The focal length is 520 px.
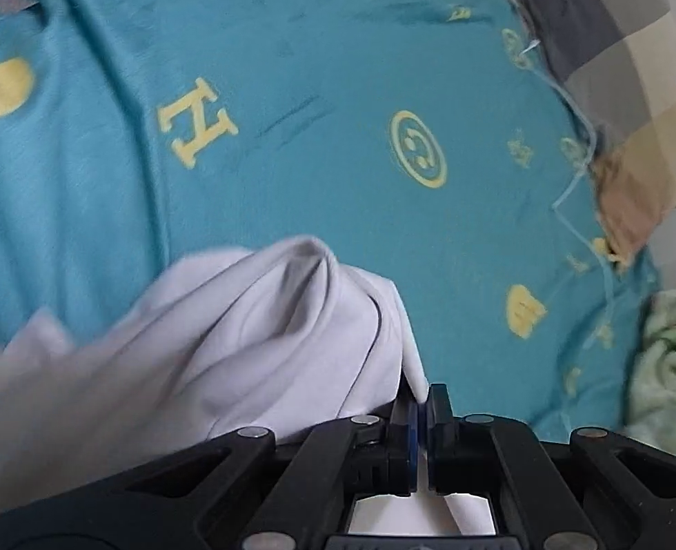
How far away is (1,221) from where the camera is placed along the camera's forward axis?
7.28 inches

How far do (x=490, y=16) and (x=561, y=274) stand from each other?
36.4cm

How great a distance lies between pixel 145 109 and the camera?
23.8 centimetres

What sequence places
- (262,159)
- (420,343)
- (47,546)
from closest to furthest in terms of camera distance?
(47,546) < (262,159) < (420,343)

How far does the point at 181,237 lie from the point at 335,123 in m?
0.162

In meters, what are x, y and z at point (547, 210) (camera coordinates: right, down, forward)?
(0.264, -0.083, 0.615)

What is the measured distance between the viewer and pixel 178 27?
28.2cm

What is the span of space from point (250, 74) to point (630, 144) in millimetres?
792

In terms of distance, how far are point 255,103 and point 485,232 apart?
27.0 cm

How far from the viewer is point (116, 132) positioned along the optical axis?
9.17 inches

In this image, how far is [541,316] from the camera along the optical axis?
0.541 metres

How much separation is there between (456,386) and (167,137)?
0.288 m

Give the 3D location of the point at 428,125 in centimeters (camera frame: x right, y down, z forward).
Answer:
(8.1, -13.7, 45.5)

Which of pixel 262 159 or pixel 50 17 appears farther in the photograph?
pixel 262 159

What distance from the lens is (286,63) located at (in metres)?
0.339

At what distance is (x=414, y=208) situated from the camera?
412 mm

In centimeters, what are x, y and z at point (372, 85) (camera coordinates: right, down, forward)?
(2.5, -15.5, 40.5)

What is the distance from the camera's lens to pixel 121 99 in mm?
238

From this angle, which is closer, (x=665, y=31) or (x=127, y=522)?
(x=127, y=522)

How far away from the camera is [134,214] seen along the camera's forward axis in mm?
232

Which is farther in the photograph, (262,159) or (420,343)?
(420,343)

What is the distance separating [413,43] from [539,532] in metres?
0.481

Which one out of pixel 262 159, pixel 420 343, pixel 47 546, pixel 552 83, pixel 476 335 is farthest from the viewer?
pixel 552 83
